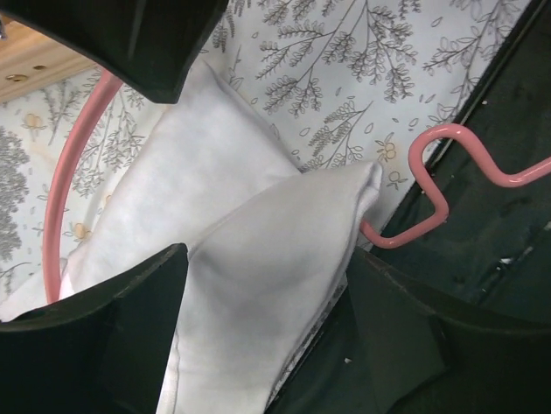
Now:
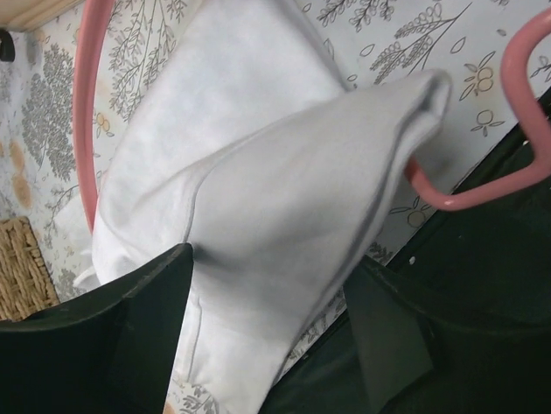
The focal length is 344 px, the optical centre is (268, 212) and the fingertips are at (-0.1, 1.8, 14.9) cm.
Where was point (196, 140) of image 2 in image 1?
[173, 217]
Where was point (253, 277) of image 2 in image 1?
[241, 325]
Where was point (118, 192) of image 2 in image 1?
[100, 270]
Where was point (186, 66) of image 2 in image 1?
[161, 156]
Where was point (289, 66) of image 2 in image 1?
[249, 151]
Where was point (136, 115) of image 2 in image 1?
[114, 197]
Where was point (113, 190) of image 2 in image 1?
[95, 268]
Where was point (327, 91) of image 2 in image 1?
[282, 167]
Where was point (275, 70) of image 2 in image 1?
[238, 154]
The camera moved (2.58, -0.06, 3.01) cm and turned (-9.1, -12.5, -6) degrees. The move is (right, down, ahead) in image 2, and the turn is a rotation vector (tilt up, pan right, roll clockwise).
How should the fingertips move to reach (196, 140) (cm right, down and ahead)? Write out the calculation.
In image 1: (173, 217)
Lens distortion: small
Corrected for the turn = (173, 217) rotated by (9.1, 12.5, 6) degrees = (253, 157)
Parallax in x = 253 - 196 = 57 px
Pixels from centre = 253 - 268 = -15 px
Depth = (focal length * move right - pixels from centre * move ahead) / parallax = (344 * 2.58 - (-15) * 3.01) / 57 = (887.52 - (-45.15)) / 57 = 932.67 / 57 = 16.4 cm
Right of the camera = (x - centre x) * depth / focal length = (196 - 268) * 16.4 / 344 = -3.4 cm
Down from the camera = (y - centre y) * depth / focal length = (140 - 212) * 16.4 / 344 = -3.4 cm
Offset = (right, down, depth) - fingertips = (-3.4, -3.4, 16.4) - (-0.1, 1.8, 14.9) = (-3.3, -5.2, 1.5) cm
Between the fingers? no
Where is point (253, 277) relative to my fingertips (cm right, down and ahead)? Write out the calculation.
In image 1: (241, 325)
Lens distortion: small
Corrected for the turn = (241, 325) rotated by (9.1, 12.5, 6) degrees = (308, 268)
Parallax in x = 308 - 253 = 55 px
Pixels from centre = 308 - 268 = 40 px
Depth = (focal length * move right - pixels from centre * move ahead) / parallax = (344 * 2.58 - 40 * 3.01) / 55 = (887.52 - 120.4) / 55 = 767.12 / 55 = 13.9 cm
Right of the camera = (x - centre x) * depth / focal length = (253 - 268) * 13.9 / 344 = -0.6 cm
Down from the camera = (y - centre y) * depth / focal length = (277 - 212) * 13.9 / 344 = 2.6 cm
Offset = (right, down, depth) - fingertips = (-0.6, 2.6, 13.9) - (-0.1, 1.8, 14.9) = (-0.5, 0.8, -1.0) cm
Between the fingers? yes
